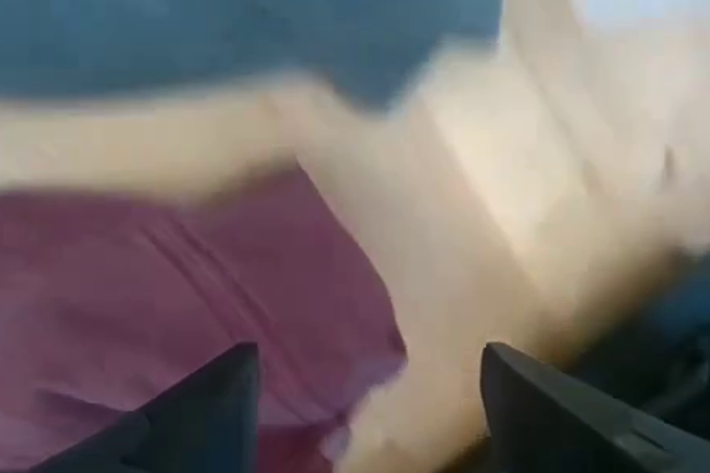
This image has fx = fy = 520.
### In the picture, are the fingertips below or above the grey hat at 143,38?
In the picture, the fingertips are below the grey hat at 143,38.

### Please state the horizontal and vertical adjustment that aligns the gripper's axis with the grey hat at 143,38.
Move 0.077 m left and 0.070 m up.

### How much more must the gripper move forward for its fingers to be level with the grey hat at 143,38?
0.101 m or so.

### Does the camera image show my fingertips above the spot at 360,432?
Yes.

